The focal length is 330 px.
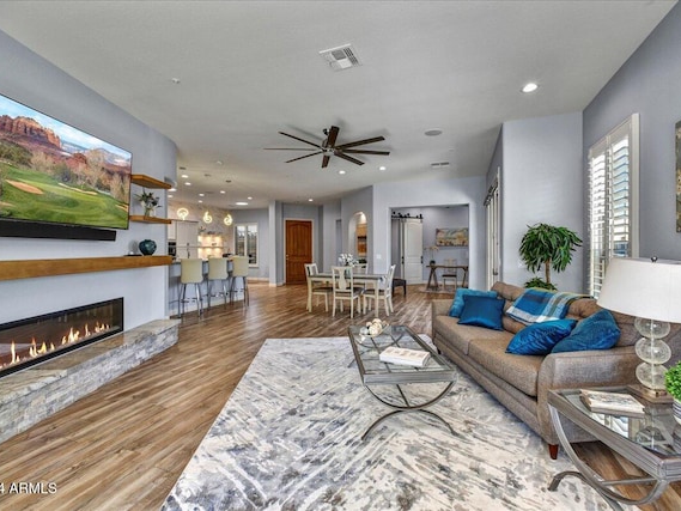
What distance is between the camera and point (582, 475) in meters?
1.62

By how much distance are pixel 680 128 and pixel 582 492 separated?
2.38 meters

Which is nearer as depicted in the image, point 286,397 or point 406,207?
point 286,397

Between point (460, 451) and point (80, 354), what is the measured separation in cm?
335

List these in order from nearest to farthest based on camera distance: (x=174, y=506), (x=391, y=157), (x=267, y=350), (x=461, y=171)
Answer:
(x=174, y=506), (x=267, y=350), (x=391, y=157), (x=461, y=171)

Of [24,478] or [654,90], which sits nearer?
[24,478]

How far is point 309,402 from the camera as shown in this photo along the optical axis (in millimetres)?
2749

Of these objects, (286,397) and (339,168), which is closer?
(286,397)

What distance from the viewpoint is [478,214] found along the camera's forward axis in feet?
25.0

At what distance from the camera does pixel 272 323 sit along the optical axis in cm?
575

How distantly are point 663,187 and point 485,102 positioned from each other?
6.62 feet

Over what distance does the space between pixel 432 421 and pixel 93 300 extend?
144 inches

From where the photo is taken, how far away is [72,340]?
3.32 m

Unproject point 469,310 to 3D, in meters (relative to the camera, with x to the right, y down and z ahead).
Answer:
(1.42, 0.60, 3.51)

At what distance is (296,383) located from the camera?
3.16 m

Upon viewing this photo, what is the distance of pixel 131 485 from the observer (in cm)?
182

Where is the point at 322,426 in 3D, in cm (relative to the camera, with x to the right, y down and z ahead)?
(-12, 123, 236)

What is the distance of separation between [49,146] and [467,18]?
11.8ft

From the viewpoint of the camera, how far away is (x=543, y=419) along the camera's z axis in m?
1.93

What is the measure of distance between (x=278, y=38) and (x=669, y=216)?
3.25m

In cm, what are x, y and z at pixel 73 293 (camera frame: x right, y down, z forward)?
(-267, 38, 339)

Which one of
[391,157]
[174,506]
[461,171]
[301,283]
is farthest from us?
[301,283]

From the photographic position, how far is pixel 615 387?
1.72m
